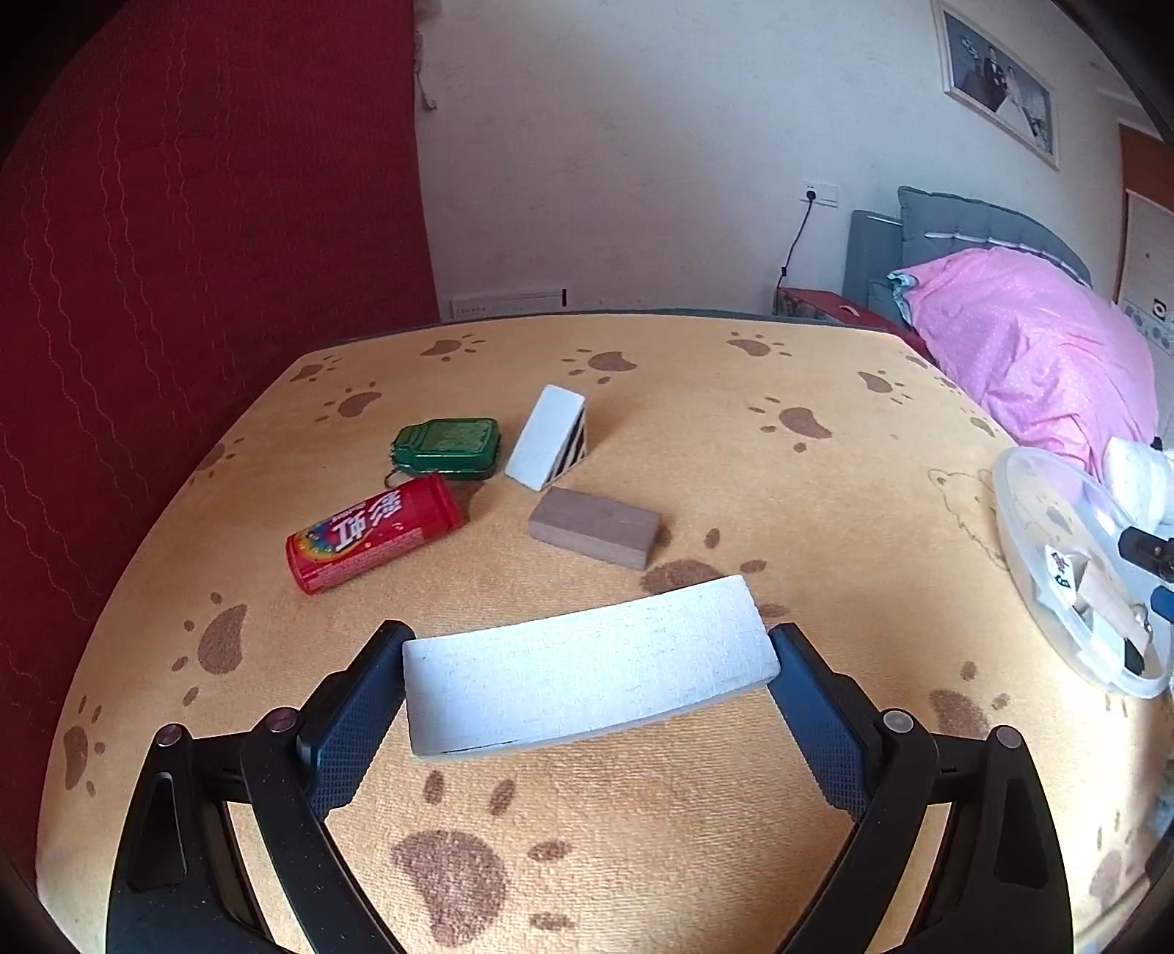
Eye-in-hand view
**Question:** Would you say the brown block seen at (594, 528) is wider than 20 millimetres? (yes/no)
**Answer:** yes

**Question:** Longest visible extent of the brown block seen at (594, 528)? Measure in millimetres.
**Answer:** 61 millimetres end to end.

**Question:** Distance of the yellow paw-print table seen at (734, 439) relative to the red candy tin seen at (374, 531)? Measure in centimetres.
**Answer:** Close to 22.1 centimetres.

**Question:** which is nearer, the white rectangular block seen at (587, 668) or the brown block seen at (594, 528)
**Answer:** Should be the white rectangular block.

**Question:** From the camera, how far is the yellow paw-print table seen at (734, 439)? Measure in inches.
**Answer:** Roughly 11.2 inches.

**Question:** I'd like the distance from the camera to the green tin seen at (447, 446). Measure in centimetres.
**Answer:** Estimated at 25.3 centimetres.

